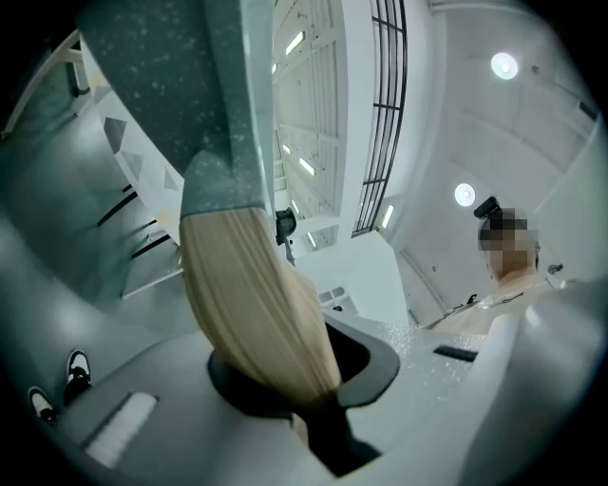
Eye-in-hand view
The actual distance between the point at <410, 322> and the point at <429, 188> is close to 18.2 feet.
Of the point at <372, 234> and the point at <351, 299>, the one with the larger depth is the point at <372, 234>.
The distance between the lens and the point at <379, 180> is 9.1 feet.
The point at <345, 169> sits 7.3 feet from the camera.
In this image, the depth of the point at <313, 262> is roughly 10.9 feet.
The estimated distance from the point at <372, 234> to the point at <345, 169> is 7.3 feet.
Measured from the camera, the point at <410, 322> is 16.3 feet away.
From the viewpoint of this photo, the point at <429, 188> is 10.1 feet away.
